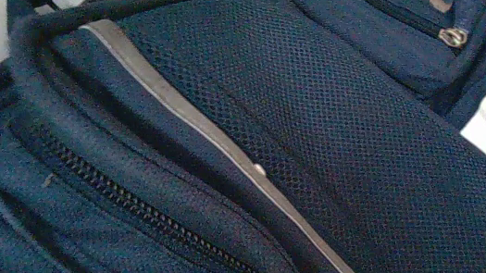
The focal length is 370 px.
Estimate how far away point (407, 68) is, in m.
0.17
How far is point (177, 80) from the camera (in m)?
0.09
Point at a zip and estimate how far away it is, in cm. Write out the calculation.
Location: (128, 202)
Opposite edges: (36, 136), (236, 271)
Size in pixels = √((236 - 36)² + (271 - 136)²) = 241 px
Physical size ≈ 5.5 cm
Distance from the camera = focal length × physical size / size in pixels = 370 × 5.5 / 241 = 8.4 cm
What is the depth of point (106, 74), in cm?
8.5
